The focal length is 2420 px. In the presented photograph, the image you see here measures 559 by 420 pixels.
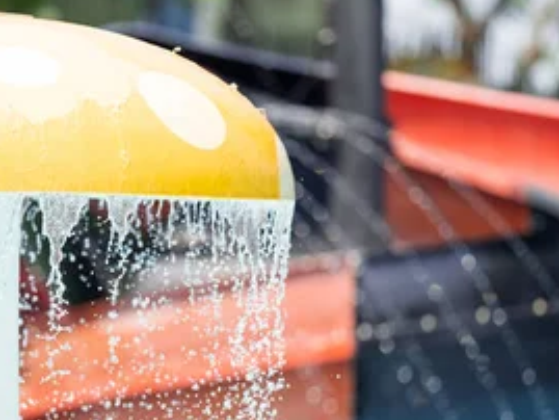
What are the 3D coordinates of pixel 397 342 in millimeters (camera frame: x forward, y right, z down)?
(13453, 658, 733)

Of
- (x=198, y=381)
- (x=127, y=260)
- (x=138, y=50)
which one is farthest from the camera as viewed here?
(x=127, y=260)

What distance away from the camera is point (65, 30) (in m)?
6.51

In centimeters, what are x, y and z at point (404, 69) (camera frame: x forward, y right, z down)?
(3997, 205, -231)

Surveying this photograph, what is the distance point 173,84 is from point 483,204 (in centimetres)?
1234

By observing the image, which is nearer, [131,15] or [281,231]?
[281,231]

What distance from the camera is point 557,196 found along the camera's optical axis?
18030 mm

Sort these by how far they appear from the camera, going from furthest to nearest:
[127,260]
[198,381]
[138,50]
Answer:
[127,260], [198,381], [138,50]

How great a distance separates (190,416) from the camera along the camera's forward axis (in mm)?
12397

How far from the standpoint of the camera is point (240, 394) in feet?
41.6

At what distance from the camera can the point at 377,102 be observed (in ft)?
47.8

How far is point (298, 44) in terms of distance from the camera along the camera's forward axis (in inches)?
1660

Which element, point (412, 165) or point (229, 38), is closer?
point (412, 165)

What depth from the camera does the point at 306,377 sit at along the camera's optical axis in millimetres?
13185

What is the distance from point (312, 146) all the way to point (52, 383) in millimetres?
4053

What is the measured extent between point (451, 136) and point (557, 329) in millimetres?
4310

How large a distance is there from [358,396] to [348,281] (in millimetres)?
641

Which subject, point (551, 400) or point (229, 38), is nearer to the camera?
point (551, 400)

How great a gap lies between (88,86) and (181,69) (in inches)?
15.9

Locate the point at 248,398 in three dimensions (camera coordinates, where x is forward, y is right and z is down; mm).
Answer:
(13021, -168, 1014)

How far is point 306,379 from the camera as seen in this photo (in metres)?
13.2

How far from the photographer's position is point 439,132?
59.1ft

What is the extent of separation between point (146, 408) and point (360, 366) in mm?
1506
